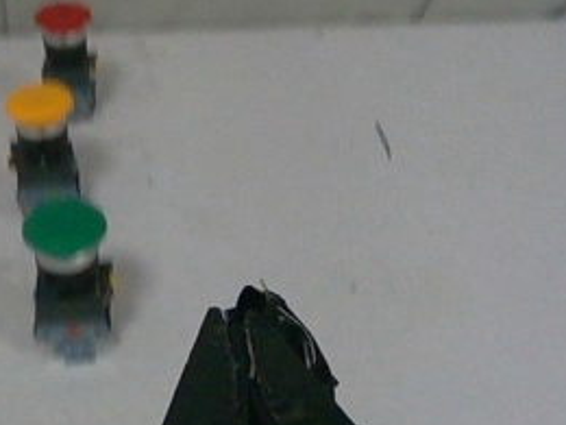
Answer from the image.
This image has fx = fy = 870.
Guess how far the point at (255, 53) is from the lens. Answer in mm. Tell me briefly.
It's roughly 670 mm from the lens.
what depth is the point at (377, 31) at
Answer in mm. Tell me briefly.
I'd say 712 mm.
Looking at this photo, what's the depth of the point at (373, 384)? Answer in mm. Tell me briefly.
Estimated at 428 mm.
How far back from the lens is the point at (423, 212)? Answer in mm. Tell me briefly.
533 mm.
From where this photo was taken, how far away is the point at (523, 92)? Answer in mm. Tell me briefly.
649 mm, roughly.
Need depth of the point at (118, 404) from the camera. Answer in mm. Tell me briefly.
Estimated at 402 mm.
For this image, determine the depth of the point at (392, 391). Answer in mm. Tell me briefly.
426 mm, roughly.
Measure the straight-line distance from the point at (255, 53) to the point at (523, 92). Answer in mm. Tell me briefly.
Around 194 mm.
